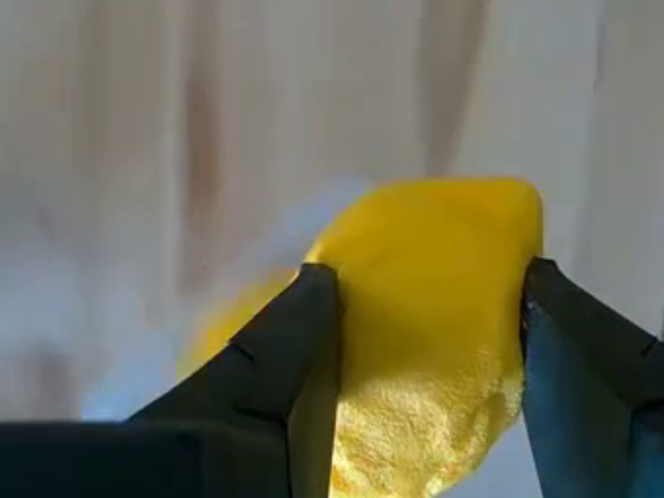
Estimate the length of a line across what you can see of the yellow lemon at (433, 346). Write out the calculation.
Real size ≈ 5.3 cm
Edges: (418, 179), (447, 488)
Size in the image = sqrt((447 - 418)^2 + (488 - 179)^2) = 310 px
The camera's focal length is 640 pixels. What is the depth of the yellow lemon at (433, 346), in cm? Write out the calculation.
Distance = focal length * real size / size in the image = 640 * 5.3 / 310 = 10.9 cm
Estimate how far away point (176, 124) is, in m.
0.249
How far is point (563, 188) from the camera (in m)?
0.281
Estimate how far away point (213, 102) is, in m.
0.250
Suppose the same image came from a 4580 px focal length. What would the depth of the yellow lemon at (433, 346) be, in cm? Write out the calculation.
Distance = focal length * real size / size in the image = 4580 * 5.3 / 310 = 78.3 cm
